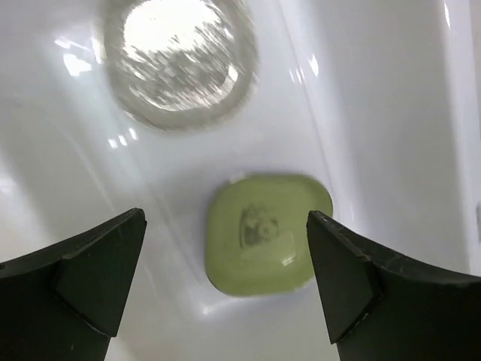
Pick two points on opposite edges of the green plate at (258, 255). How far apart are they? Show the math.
Actual size ≈ 13.7 cm
Opposite edges: (269, 174), (269, 292)
Size in pixels = 292 − 174 = 118 px
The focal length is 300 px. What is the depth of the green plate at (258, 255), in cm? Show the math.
Distance from the camera = focal length × actual size ÷ size in pixels = 300 × 13.7 ÷ 118 = 34.8 cm
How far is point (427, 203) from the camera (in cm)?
28.0
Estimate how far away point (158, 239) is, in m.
0.338
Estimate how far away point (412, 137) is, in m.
0.262
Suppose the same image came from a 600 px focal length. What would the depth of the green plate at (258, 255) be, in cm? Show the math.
Distance from the camera = focal length × actual size ÷ size in pixels = 600 × 13.7 ÷ 118 = 69.7 cm
